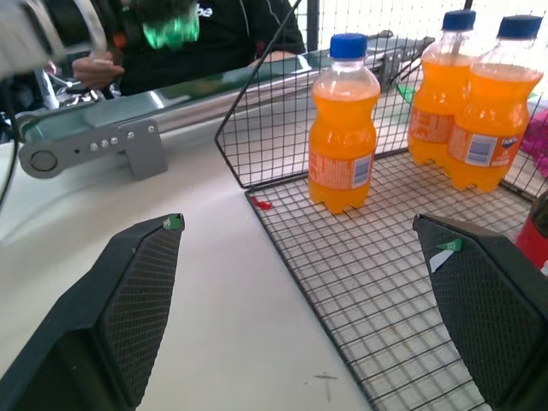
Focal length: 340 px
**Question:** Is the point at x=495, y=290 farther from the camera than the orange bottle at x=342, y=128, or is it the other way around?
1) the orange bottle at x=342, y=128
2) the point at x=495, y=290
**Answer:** 1)

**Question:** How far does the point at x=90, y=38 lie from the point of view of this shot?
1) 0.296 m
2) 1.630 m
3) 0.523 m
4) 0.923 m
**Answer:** 1)

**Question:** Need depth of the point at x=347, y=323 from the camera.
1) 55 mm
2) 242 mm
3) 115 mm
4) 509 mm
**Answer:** 2)

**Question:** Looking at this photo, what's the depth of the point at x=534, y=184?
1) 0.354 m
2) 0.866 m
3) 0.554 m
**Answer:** 1)

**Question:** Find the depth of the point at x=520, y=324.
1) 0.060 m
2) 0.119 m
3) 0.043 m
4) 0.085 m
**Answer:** 1)

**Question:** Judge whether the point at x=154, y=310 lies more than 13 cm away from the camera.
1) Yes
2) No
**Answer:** 2)

